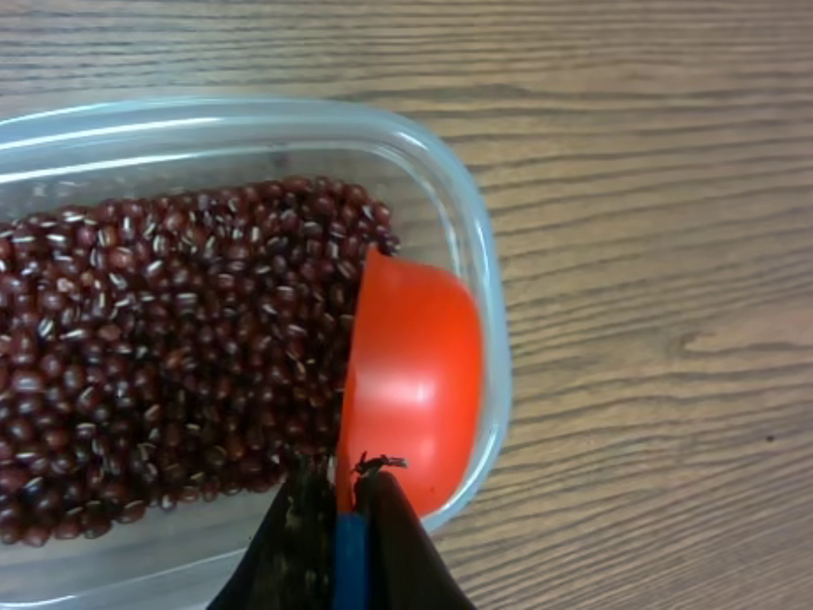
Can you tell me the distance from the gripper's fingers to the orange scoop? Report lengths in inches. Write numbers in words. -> one inch
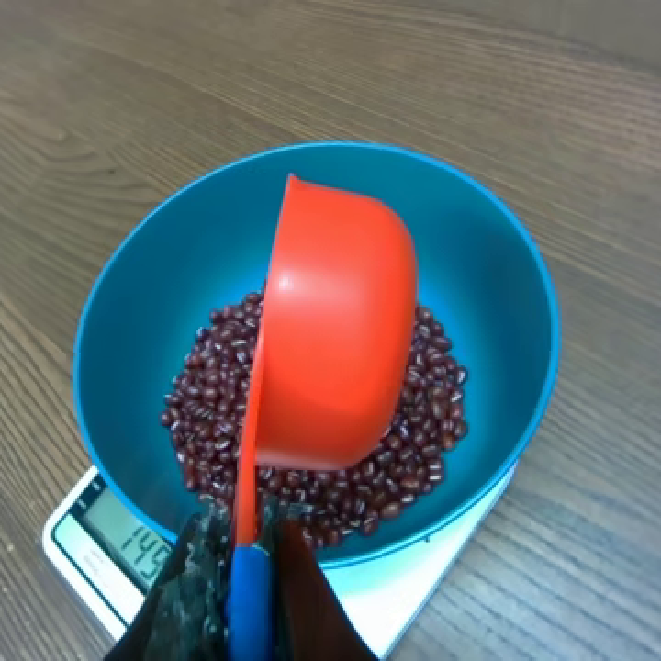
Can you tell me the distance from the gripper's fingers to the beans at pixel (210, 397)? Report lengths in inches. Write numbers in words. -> six inches
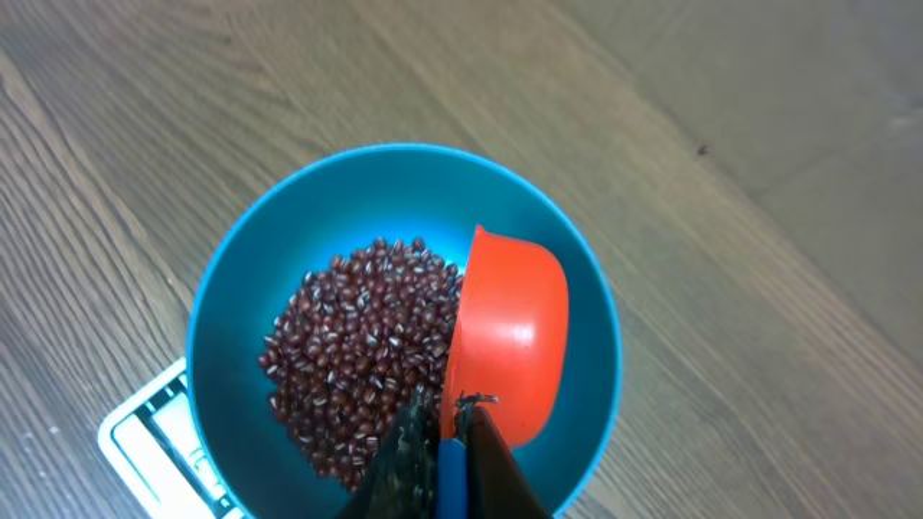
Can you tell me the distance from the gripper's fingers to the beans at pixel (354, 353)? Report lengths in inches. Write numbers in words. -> five inches
